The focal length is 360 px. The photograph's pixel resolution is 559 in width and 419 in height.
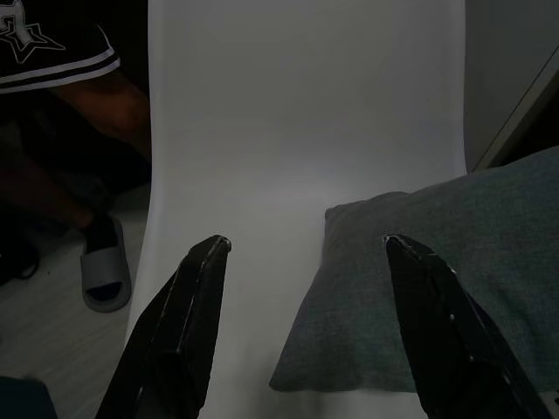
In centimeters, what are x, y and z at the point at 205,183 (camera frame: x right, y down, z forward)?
(-10.5, -3.4, 49.8)

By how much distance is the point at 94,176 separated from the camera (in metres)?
0.966

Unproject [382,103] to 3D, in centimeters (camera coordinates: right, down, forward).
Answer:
(12.8, -13.3, 45.4)

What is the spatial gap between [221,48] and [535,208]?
0.358 m

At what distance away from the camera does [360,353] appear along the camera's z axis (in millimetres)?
298

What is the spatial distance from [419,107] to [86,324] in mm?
861

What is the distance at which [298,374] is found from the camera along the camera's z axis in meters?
0.298

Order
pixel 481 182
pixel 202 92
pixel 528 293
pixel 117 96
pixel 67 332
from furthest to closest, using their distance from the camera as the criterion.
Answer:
pixel 67 332 > pixel 117 96 > pixel 202 92 > pixel 481 182 > pixel 528 293

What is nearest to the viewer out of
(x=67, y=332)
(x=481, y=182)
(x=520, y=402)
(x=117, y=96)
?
(x=520, y=402)

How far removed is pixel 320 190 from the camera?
0.504 meters

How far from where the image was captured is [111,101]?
1.768ft

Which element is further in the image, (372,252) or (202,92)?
(202,92)

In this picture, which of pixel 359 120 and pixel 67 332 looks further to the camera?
pixel 67 332

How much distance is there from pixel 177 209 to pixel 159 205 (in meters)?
0.026

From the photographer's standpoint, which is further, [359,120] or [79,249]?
[79,249]

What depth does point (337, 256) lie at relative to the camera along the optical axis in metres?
0.357

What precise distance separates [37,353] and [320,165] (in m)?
0.808

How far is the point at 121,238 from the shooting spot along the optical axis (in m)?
0.934

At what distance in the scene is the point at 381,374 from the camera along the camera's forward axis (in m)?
0.289

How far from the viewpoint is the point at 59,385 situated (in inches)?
31.33

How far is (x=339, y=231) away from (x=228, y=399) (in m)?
0.213

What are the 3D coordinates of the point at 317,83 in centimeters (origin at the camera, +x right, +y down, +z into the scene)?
(4.5, -15.6, 44.9)

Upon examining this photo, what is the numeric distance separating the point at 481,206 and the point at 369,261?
0.361 feet
